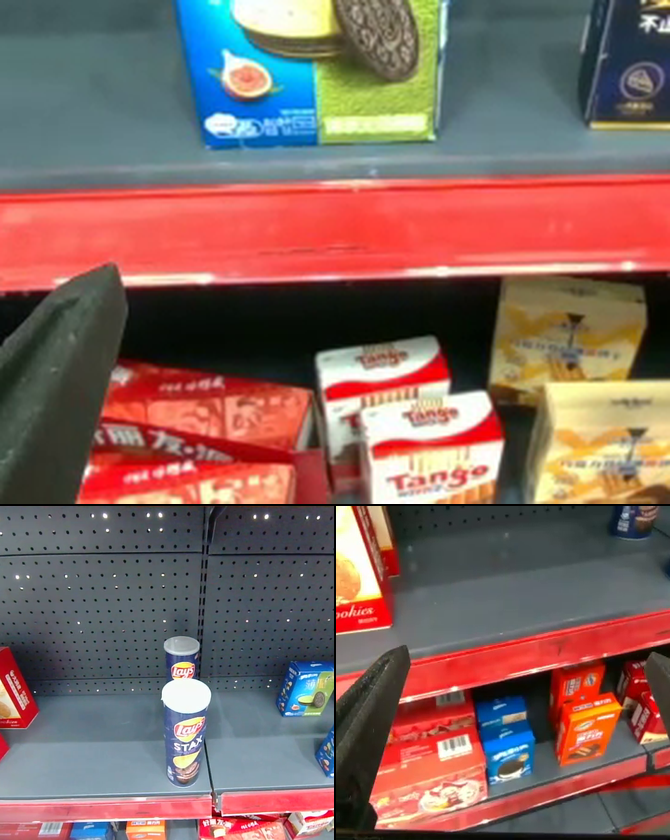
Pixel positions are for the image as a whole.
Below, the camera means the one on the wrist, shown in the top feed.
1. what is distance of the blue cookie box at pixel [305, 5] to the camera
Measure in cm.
24.9 cm.
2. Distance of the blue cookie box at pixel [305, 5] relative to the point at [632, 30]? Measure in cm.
Around 10.6 cm.
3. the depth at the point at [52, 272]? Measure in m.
That's 0.304 m.
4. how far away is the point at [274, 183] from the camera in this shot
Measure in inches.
Approximately 10.9 in.
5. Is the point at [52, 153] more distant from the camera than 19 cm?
Yep
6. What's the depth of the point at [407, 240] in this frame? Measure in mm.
The camera is 286 mm from the point at [407, 240].
